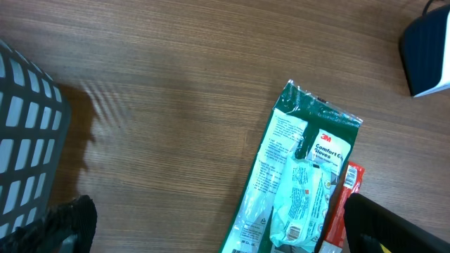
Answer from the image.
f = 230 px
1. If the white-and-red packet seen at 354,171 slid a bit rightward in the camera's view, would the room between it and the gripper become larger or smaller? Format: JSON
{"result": "larger"}
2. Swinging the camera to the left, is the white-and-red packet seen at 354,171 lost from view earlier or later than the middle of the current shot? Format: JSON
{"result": "earlier"}
